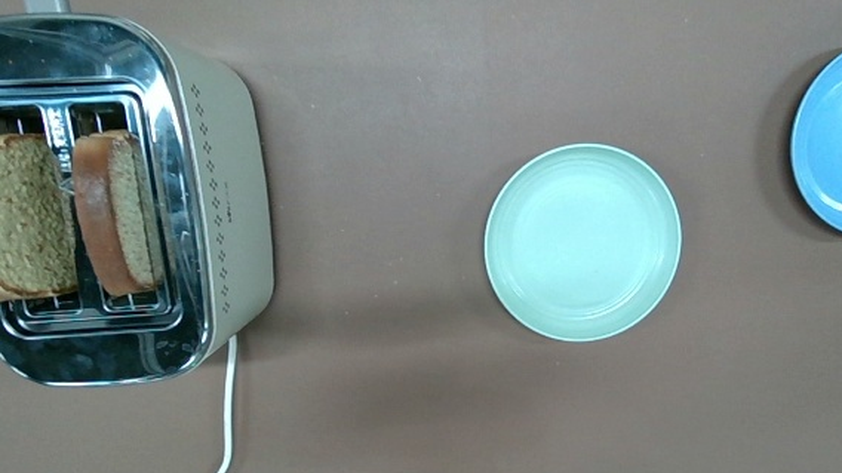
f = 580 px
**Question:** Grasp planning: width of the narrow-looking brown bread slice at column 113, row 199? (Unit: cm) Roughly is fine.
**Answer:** 5 cm, roughly.

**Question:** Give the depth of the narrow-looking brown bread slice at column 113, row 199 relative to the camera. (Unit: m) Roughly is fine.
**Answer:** It's roughly 0.34 m from the lens.

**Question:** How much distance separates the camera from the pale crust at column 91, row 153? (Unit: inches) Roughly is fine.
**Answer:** The pale crust at column 91, row 153 sits about 13 in away.

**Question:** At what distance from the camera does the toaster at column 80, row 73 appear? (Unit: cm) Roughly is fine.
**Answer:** Somewhere near 36 cm.

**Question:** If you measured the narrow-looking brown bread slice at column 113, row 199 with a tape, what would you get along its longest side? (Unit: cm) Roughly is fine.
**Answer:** It's about 10 cm long.

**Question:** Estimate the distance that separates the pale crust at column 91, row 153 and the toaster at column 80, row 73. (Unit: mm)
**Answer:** Around 64 mm, point to point.

